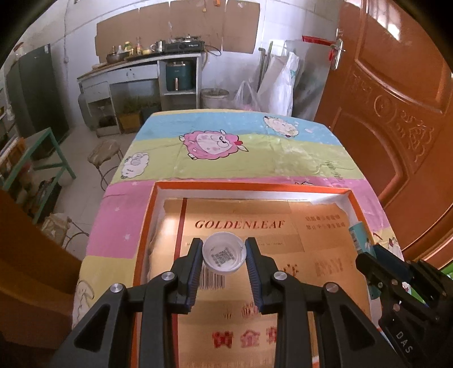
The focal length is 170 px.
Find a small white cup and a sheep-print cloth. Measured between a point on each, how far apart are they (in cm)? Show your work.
Small white cup: pixel (224, 249), depth ≈ 11.6 cm
Sheep-print cloth: pixel (197, 145), depth ≈ 32.5 cm
Gap across the image ≈ 14.8 cm
Depth gap = 32.5 - 11.6 = 20.9 cm
Straight-line distance = sqrt(gap across the image^2 + depth gap^2) = sqrt(14.8^2 + 20.9^2) = 25.6 cm
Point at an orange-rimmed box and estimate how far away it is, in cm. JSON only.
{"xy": [191, 192], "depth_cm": 22.9}
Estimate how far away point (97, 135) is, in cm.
145.9
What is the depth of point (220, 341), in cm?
12.9
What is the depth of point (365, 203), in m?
0.264
